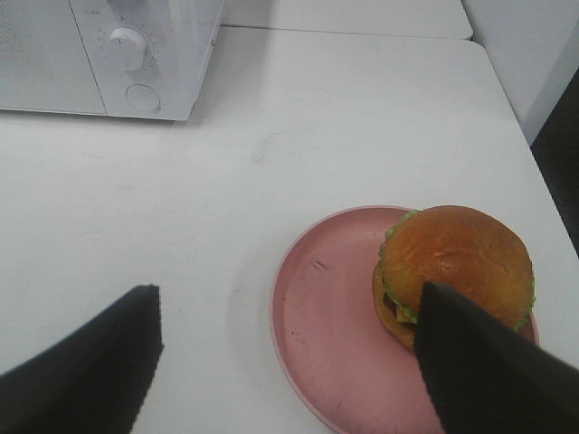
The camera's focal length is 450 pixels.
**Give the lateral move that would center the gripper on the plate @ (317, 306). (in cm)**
3 to the right

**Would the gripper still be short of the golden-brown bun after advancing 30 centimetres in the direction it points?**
No

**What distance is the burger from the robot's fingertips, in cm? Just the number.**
20

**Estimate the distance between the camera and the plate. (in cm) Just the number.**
39

